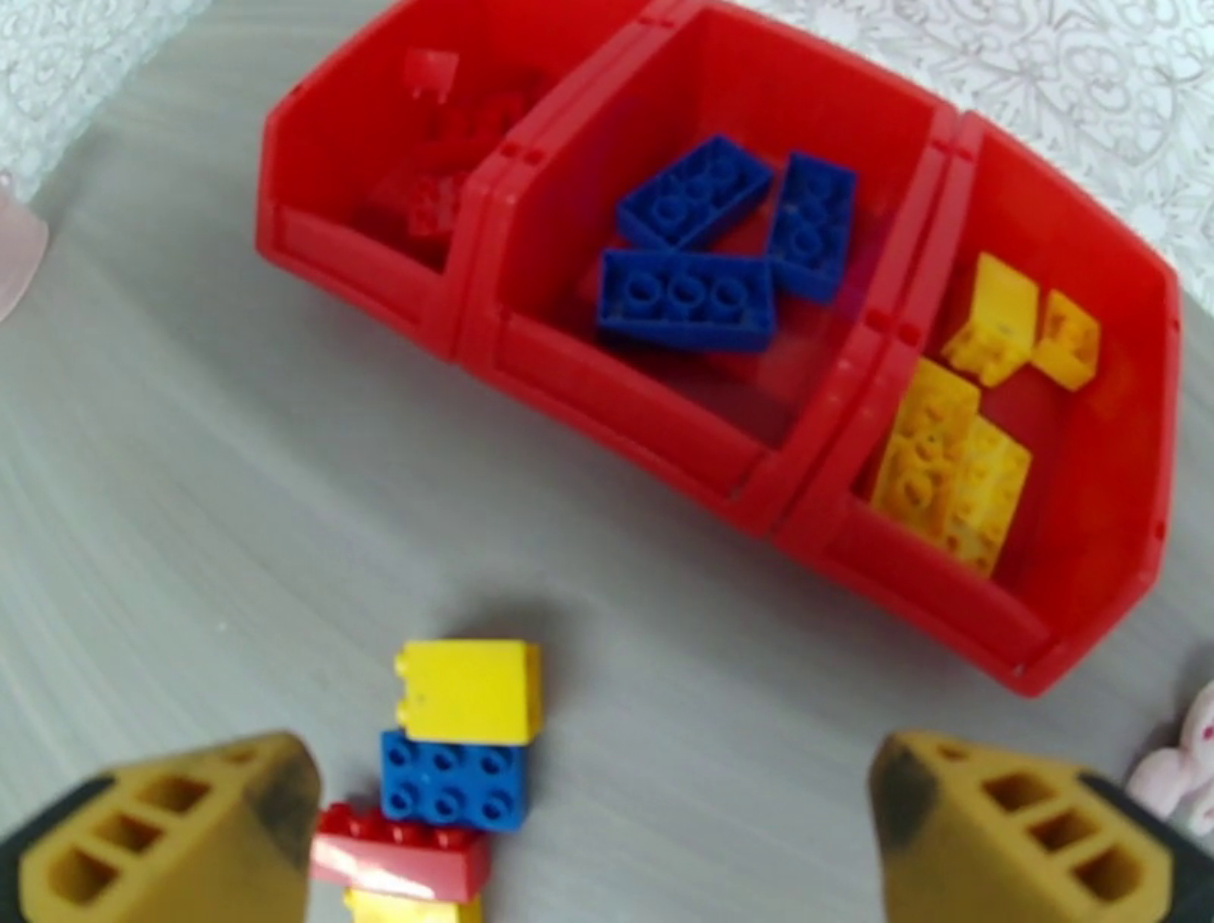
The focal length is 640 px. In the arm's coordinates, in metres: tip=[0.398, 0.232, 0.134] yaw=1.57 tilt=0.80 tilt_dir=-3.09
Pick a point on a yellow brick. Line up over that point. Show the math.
Yellow brick: at (469, 689)
Where the gripper would land: (628, 721)
Offset right in the image ≈ -0.048 m
Offset up in the image ≈ 0.011 m
Image right, in the arm's axes = (cos(yaw), sin(yaw)) = (cos(1.57), sin(1.57)) = (0.001, 1.000)
Image up, in the arm's axes = (-sin(yaw), cos(yaw)) = (-1.000, 0.001)
Move = offset right × image right + offset up × image up = -0.048 × (0.001, 1.000) + 0.011 × (-1.000, 0.001) = (-0.011, -0.048) m
Target = tip + move = (0.398, 0.232) + (-0.011, -0.048) = (0.387, 0.184) m
Distance to move = √((-0.011)² + (-0.048)²) = 0.049 m
Lined up to begin with (within 0.02 m)? 0.049 ≥ 0.02, so no
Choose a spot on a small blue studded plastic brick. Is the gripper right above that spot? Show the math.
Small blue studded plastic brick: at (697, 302)
Where the gripper would land: (628, 721)
Offset right in the image ≈ 0.028 m
Offset up in the image ≈ 0.143 m
Image right, in the arm's axes = (cos(yaw), sin(yaw)) = (cos(1.57), sin(1.57)) = (0.001, 1.000)
Image up, in the arm's axes = (-sin(yaw), cos(yaw)) = (-1.000, 0.001)
Move = offset right × image right + offset up × image up = 0.028 × (0.001, 1.000) + 0.143 × (-1.000, 0.001) = (-0.143, 0.028) m
Target = tip + move = (0.398, 0.232) + (-0.143, 0.028) = (0.255, 0.260) m
Distance to move = √((-0.143)² + 0.028²) = 0.146 m
Lined up (within 0.02 m)? 0.146 ≥ 0.02, so no
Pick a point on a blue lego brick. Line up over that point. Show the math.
Blue lego brick: at (701, 196)
Where the gripper would land: (628, 721)
Offset right in the image ≈ 0.034 m
Offset up in the image ≈ 0.196 m
Image right, in the arm's axes = (cos(yaw), sin(yaw)) = (cos(1.57), sin(1.57)) = (0.001, 1.000)
Image up, in the arm's axes = (-sin(yaw), cos(yaw)) = (-1.000, 0.001)
Move = offset right × image right + offset up × image up = 0.034 × (0.001, 1.000) + 0.196 × (-1.000, 0.001) = (-0.196, 0.034) m
Target = tip + move = (0.398, 0.232) + (-0.196, 0.034) = (0.202, 0.266) m
Distance to move = √((-0.196)² + 0.034²) = 0.199 m
Lined up to begin with (within 0.02 m)? 0.199 ≥ 0.02, so no
